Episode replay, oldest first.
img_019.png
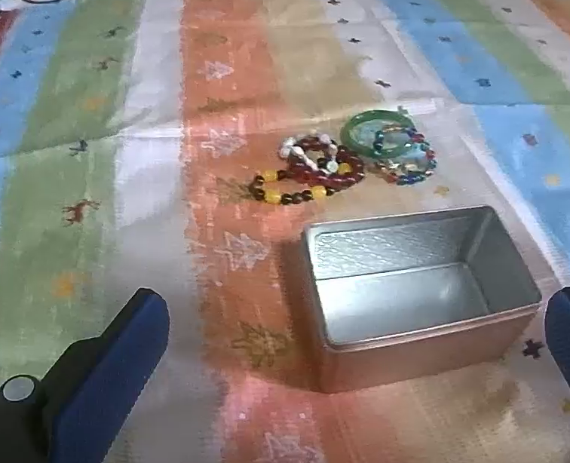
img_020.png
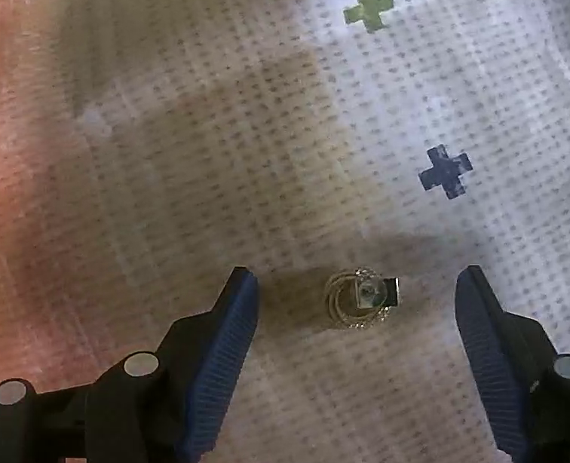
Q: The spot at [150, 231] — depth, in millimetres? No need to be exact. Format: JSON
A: {"value_mm": 134}
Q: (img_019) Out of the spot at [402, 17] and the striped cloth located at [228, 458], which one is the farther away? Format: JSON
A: {"value": "spot at [402, 17]"}
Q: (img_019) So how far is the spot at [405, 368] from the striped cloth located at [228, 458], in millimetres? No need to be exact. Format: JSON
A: {"value_mm": 122}
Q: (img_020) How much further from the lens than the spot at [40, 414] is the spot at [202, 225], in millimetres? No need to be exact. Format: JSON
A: {"value_mm": 57}
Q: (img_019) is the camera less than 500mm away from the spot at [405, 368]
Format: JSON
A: {"value": true}
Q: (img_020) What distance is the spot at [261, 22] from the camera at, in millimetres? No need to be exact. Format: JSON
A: {"value_mm": 132}
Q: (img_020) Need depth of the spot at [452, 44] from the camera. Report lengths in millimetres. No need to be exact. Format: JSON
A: {"value_mm": 128}
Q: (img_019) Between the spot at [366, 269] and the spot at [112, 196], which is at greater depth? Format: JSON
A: {"value": "spot at [112, 196]"}
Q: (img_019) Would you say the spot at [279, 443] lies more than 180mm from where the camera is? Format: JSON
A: {"value": true}
